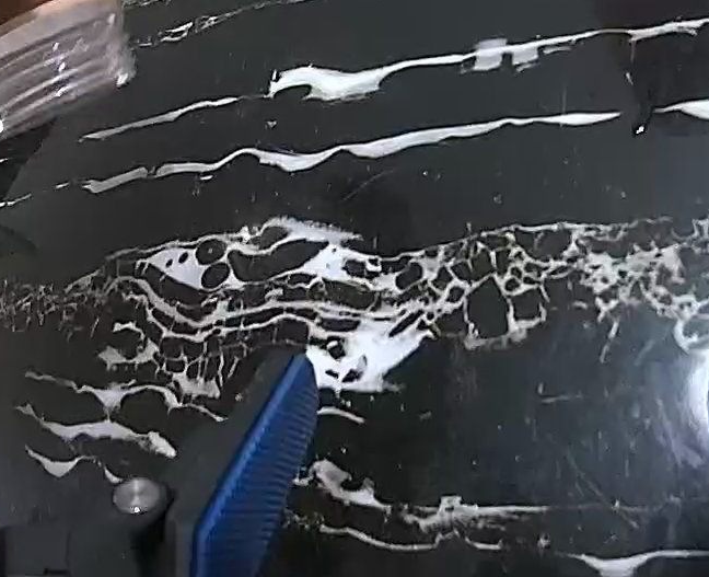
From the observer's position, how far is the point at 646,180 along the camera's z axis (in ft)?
0.53

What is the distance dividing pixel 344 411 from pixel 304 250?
0.180ft

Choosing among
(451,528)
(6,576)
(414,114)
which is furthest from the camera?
(414,114)

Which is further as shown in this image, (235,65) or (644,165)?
(235,65)

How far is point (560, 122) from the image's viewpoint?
0.18 meters

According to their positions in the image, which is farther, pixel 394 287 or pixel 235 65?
pixel 235 65

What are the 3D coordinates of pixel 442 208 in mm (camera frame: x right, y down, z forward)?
(25, -23, 192)

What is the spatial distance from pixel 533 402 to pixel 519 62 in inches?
4.21

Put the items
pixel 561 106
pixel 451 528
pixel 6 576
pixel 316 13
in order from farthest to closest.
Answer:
pixel 316 13 → pixel 561 106 → pixel 451 528 → pixel 6 576

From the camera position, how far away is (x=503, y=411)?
6.33 inches

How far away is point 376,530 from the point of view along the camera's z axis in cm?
16.6

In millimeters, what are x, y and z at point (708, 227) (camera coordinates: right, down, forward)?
(86, -13, 148)

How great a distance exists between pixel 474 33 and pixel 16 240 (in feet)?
0.81

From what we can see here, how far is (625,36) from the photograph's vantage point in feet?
0.59

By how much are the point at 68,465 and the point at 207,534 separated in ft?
0.59

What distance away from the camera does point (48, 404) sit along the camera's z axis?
25.5 centimetres

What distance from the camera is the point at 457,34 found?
21.5 cm

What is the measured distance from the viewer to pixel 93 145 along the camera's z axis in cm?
31.0

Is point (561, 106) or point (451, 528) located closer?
point (451, 528)

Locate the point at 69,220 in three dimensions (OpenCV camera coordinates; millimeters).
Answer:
(-135, -26, 295)

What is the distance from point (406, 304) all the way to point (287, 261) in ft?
0.16

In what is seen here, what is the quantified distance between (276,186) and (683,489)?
0.16 metres

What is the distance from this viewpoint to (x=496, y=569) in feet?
0.48
